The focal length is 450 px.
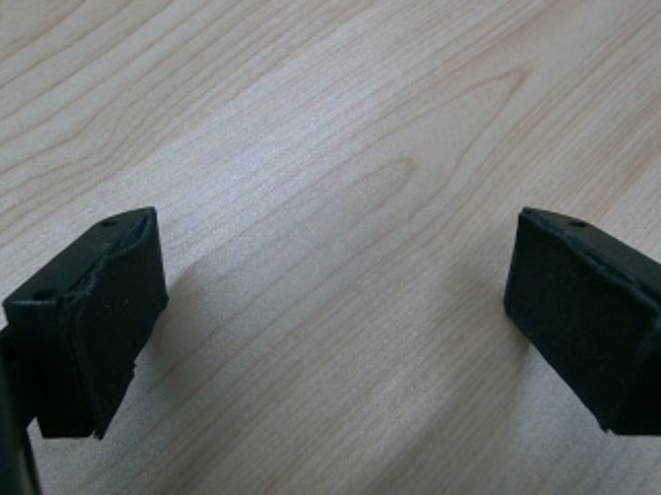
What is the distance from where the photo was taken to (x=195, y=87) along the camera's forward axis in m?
0.12

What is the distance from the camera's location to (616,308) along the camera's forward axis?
6.6cm

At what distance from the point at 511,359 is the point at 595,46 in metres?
0.10

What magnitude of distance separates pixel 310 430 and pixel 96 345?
0.153 feet

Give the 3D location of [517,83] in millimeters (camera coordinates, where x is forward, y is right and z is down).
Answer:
(132, 54, -47)

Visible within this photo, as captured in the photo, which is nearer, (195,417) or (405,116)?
(195,417)

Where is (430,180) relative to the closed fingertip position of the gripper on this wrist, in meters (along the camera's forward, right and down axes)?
(0.003, 0.022, -0.024)

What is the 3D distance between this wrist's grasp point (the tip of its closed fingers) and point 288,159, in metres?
0.03

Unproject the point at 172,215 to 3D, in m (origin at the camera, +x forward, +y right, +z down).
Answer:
(0.107, -0.039, -0.008)

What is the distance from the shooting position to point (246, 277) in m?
0.10

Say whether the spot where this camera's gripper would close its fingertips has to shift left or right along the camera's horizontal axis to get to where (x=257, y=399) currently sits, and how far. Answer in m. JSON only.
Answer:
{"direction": "left", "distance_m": 0.019}

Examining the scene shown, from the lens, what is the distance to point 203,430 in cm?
8.9

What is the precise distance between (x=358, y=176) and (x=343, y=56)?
42 millimetres

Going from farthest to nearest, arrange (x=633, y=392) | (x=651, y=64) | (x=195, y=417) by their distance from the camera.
(x=651, y=64)
(x=195, y=417)
(x=633, y=392)

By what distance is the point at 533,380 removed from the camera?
9.8cm

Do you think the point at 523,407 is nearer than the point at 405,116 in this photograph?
Yes

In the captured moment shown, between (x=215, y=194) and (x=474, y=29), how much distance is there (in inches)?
3.74

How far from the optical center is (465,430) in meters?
0.09

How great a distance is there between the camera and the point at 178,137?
11.7 centimetres

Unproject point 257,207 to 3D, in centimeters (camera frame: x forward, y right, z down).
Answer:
(11.0, -1.8, -1.0)

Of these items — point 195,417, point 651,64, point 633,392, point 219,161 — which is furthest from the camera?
point 651,64

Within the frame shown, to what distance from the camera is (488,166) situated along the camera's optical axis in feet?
0.39

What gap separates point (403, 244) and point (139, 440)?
72 millimetres

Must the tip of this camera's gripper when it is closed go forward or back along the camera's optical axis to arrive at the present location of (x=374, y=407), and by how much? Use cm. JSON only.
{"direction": "back", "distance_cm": 1.9}

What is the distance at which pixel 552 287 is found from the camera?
0.08 meters

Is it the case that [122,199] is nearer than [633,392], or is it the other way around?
[633,392]

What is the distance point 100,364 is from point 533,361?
8.6 cm
